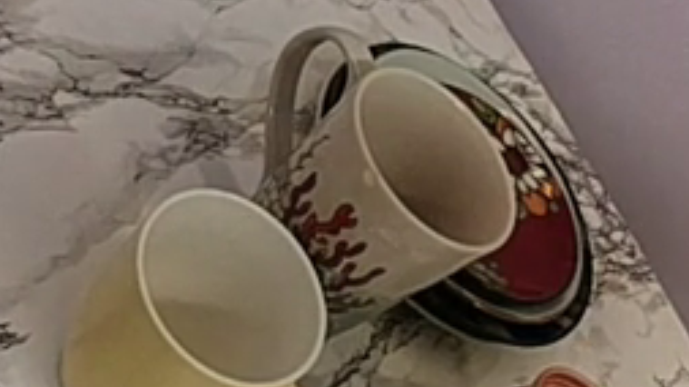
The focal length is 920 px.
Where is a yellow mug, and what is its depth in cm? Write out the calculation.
Position in the image: (200, 314)
Endpoints: (85, 296), (318, 354)
Apparent size = √((318 - 85)² + (354 - 296)²) = 240 px
Actual size ≈ 9.0 cm
Depth = focal length × actual size / apparent size = 920 × 9.0 / 240 = 34.5 cm
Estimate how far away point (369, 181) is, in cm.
36.0
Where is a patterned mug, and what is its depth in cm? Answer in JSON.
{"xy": [382, 197], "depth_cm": 35.8}
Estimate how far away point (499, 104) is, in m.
0.643
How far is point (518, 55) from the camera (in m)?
0.830
